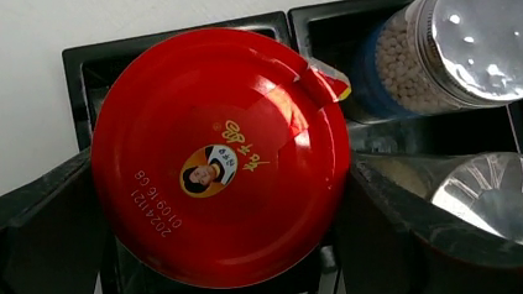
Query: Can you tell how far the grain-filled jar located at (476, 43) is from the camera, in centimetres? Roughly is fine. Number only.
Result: 19
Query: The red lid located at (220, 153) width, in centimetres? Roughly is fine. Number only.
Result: 6
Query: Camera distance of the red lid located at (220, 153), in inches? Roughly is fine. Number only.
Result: 5
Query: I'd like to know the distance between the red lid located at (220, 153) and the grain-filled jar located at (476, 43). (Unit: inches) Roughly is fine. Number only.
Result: 5
